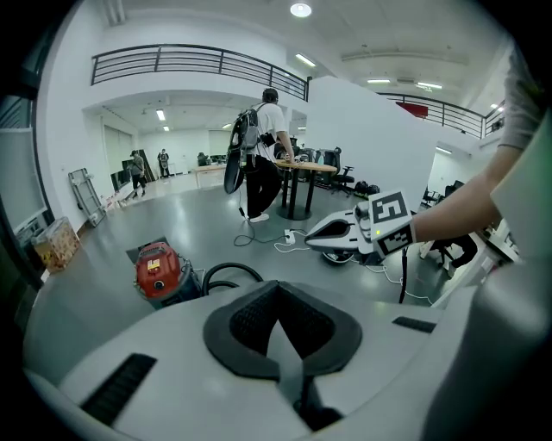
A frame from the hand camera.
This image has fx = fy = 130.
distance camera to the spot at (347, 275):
1006 mm
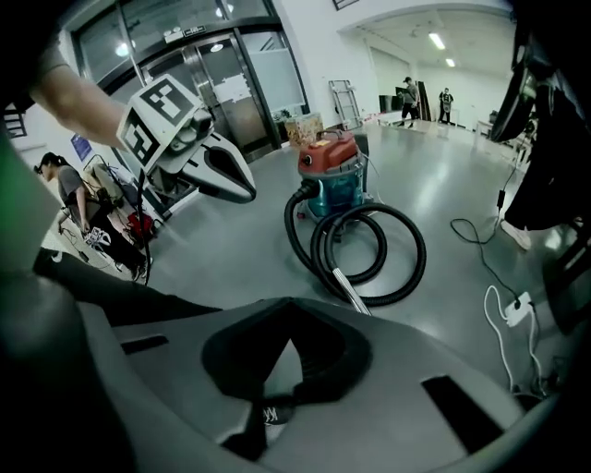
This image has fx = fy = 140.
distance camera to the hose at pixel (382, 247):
547 mm
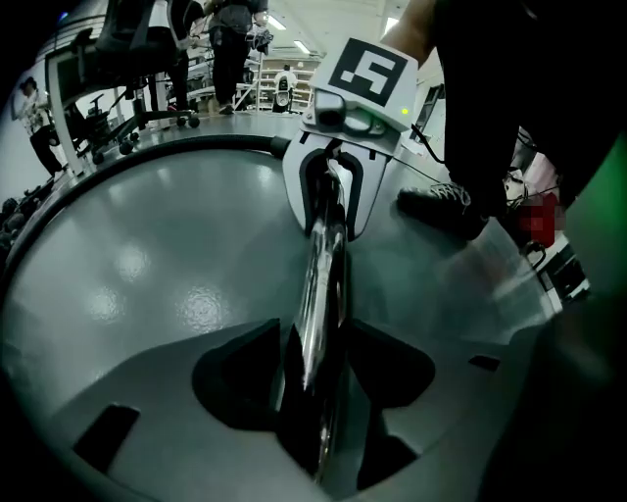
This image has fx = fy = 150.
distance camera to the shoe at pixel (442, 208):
251 mm
